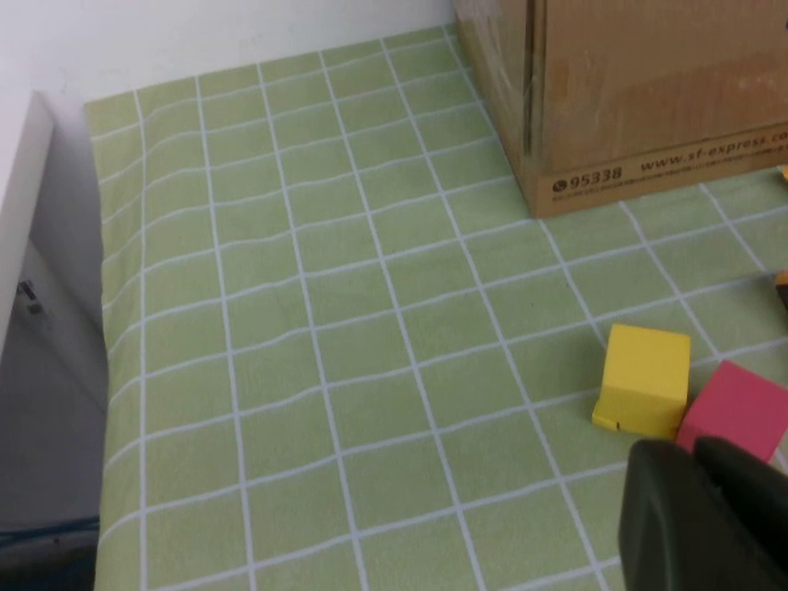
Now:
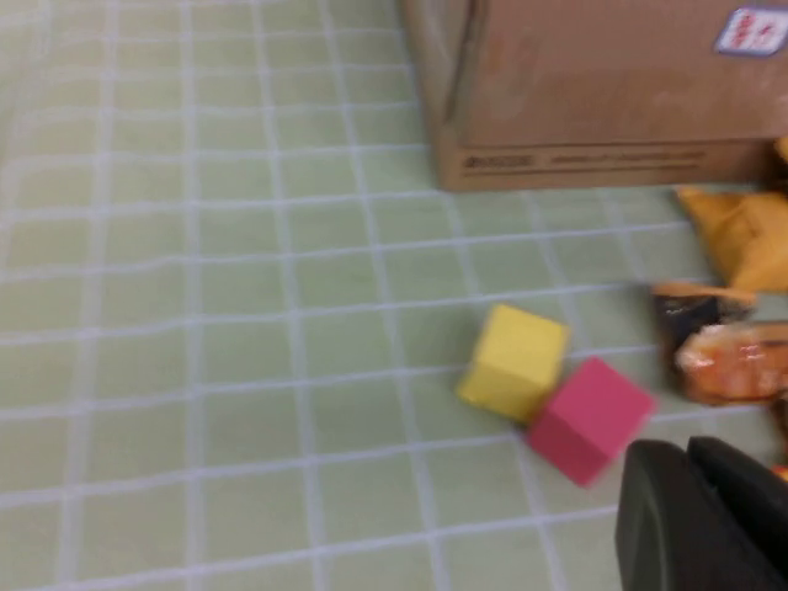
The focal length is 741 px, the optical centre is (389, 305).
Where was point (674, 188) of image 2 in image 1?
[778, 170]
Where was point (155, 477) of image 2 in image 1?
[317, 543]
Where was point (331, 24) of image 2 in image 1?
[399, 77]
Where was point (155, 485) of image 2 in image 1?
[319, 551]
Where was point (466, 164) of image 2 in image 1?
[553, 189]
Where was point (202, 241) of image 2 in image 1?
[318, 310]
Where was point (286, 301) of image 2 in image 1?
[405, 354]
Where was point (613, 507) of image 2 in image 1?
hidden
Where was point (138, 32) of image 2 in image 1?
[225, 125]
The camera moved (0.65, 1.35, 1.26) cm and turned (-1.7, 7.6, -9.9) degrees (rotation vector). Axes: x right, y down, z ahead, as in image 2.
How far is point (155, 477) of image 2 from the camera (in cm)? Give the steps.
In image 1: (317, 543)
Lens distortion: small
Corrected for the turn = (317, 543) rotated by (1.7, -7.6, 9.9) degrees = (178, 500)
Disparity in x = 178 - 155 = 23 px
Pixels from centre = 178 - 389 = -211 px
Depth = (focal length * move right - pixels from centre * move ahead) / disparity = (741 * 0.65 - (-211) * 1.26) / 23 = (481.65 - (-265.86)) / 23 = 747.51 / 23 = 32.5 cm
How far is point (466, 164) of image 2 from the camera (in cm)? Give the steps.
In image 1: (553, 189)
Lens distortion: small
Corrected for the turn = (553, 189) rotated by (1.7, -7.6, 9.9) degrees = (472, 190)
Disparity in y = 190 - 164 = 26 px
Pixels from centre = 190 - 305 = -115 px
Depth = (focal length * move down - pixels from centre * move ahead) / disparity = (741 * 1.35 - (-115) * 1.26) / 26 = (1000.35 - (-144.9)) / 26 = 1145.25 / 26 = 44.0 cm
